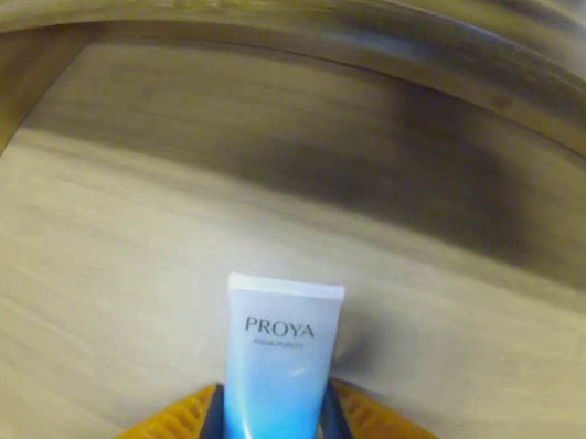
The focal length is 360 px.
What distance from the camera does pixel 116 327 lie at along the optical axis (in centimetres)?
13.6

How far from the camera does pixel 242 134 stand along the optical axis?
0.174m

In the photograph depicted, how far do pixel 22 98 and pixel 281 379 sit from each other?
237mm

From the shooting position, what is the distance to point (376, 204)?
163 mm

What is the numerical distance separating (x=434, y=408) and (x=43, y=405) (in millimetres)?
188

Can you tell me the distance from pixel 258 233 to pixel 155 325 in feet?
0.215

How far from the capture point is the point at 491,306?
5.77 inches

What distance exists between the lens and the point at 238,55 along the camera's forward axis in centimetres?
19.6

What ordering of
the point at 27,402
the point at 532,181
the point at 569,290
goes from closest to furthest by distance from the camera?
the point at 27,402 < the point at 569,290 < the point at 532,181

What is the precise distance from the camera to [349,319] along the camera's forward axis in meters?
0.144

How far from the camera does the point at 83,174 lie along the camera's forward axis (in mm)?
162

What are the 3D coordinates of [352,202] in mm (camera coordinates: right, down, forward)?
(28, -9, 163)

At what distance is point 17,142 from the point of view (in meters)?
0.168

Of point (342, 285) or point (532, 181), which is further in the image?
point (532, 181)

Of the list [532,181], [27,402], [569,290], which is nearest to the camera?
[27,402]

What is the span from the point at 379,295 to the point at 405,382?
0.154 ft

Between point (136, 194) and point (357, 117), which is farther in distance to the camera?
point (357, 117)

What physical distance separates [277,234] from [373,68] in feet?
0.430

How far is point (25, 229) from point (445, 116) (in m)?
0.243

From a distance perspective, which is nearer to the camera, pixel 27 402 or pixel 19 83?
pixel 27 402

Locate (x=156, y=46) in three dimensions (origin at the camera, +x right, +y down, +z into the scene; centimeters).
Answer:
(-8.9, -13.5, 19.8)

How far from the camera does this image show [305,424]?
0.109 metres

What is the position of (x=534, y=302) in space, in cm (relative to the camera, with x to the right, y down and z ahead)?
(12.6, 4.5, 14.7)
